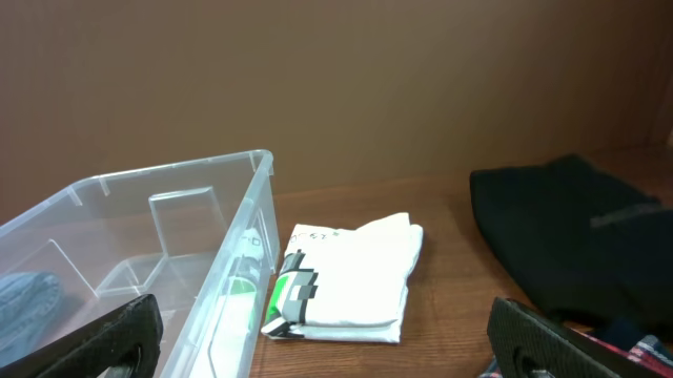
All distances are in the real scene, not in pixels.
1. What distance separates point [666, 291] from point [25, 72]? Use a full sentence.
The Euclidean distance from point [666, 291] to point [25, 72] measures 85.7 cm.
2. point [277, 250] vs point [666, 291], which is further away
Use a full sentence.
Between point [277, 250] and point [666, 291], the object deeper in the scene is point [277, 250].
3. distance from point [149, 259] to point [614, 60]? Use a full sentence.
The real-world distance between point [149, 259] and point [614, 60] is approximately 75.5 cm.
